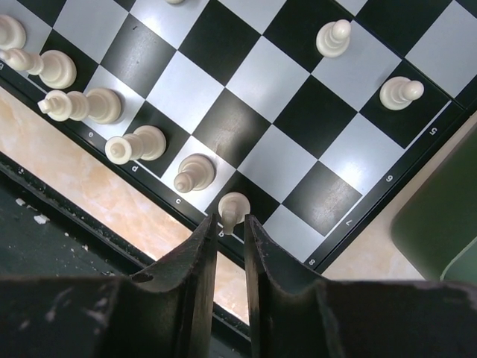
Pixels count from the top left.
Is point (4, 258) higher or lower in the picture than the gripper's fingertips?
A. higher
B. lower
B. lower
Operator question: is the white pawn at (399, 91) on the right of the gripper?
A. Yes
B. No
A. Yes
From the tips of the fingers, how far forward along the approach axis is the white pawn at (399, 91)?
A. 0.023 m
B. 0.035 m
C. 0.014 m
B. 0.035 m
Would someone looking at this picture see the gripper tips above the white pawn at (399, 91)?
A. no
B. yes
A. no
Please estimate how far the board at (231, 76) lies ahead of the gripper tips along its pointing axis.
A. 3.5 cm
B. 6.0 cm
B. 6.0 cm
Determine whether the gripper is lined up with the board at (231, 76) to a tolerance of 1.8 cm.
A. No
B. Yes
A. No
